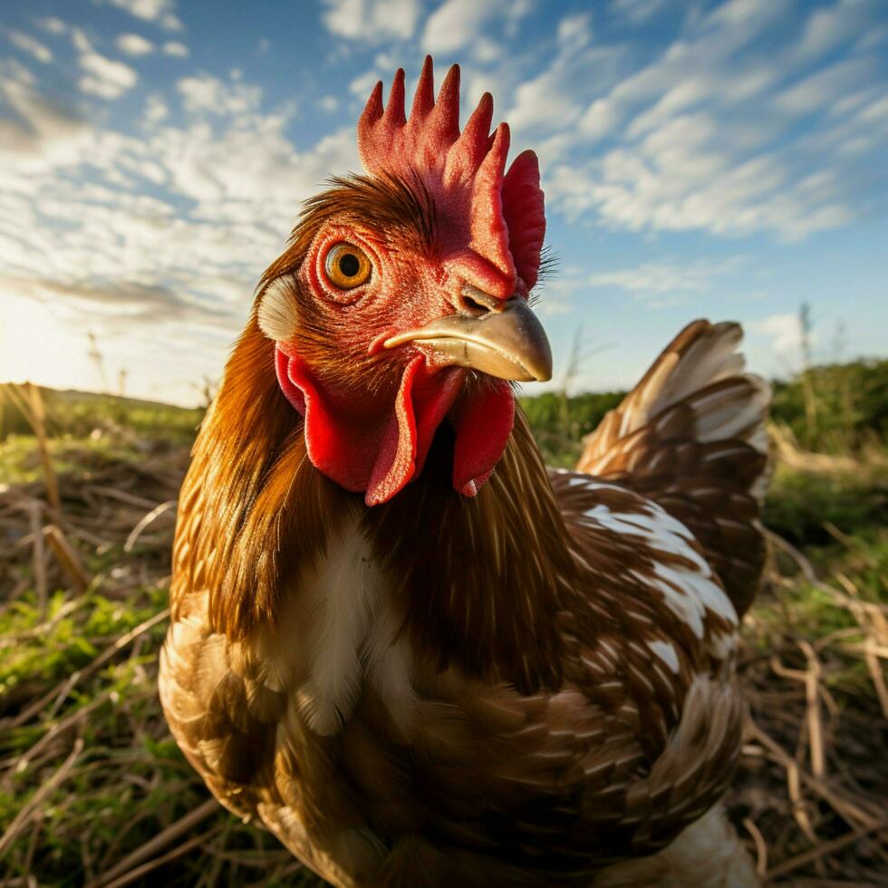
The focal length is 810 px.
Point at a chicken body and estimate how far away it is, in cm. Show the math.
Position in the image: (487, 653)
Edge pixels: (201, 771), (758, 540)
Span in pixels = sqrt((758 - 201)^2 + (771 - 540)^2) = 603 px
Physical span ≈ 22.0 cm
Depth = focal length * physical span / span in pixels = 810 * 22.0 / 603 = 29.6 cm
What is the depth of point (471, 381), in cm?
26.1
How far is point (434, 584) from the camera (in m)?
0.270
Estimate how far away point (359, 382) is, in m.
0.264
